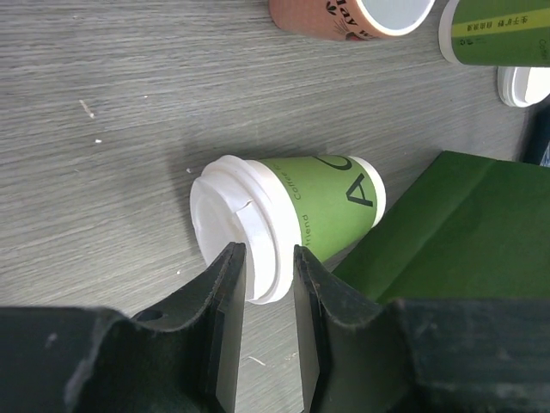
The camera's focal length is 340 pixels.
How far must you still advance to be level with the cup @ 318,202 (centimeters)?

4.3 cm.

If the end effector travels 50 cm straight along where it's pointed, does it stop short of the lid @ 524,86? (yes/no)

No.

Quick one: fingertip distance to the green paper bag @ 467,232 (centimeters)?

20.9 cm.

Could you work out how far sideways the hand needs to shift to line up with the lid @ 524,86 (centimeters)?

Right 28.1 cm.

